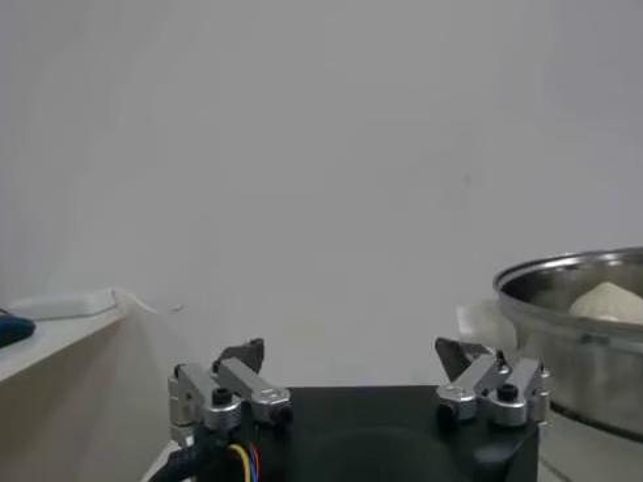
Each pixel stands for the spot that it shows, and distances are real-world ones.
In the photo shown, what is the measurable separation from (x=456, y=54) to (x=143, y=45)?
0.47m

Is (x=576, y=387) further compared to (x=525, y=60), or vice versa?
(x=525, y=60)

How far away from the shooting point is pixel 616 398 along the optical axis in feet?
0.82

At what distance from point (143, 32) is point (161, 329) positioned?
0.46 m

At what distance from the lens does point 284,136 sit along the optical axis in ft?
2.15

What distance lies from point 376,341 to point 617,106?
1.627ft

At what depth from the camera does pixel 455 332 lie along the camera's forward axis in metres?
0.66

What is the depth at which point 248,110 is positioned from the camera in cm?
65.7

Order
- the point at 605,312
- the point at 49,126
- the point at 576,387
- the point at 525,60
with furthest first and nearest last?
the point at 49,126
the point at 525,60
the point at 605,312
the point at 576,387

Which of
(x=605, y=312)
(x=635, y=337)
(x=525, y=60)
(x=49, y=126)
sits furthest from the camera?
(x=49, y=126)

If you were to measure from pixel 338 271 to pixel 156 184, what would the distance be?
0.31 meters

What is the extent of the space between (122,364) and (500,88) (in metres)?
0.72

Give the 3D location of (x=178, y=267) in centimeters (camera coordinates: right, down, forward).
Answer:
(-22.4, 4.2, 67.9)

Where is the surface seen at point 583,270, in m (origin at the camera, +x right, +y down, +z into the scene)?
(0.272, 0.031, 0.443)

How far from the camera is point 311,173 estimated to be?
0.66 metres

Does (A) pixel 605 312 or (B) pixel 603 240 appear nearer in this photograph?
(A) pixel 605 312

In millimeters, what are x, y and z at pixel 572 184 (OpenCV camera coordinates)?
(374, -84, 637)

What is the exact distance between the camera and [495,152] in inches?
25.20

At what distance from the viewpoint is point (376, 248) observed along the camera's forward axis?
0.66 metres

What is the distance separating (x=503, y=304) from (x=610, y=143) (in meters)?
0.45

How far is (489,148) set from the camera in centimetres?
64.0

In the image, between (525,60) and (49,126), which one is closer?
(525,60)

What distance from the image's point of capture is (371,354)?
672 millimetres
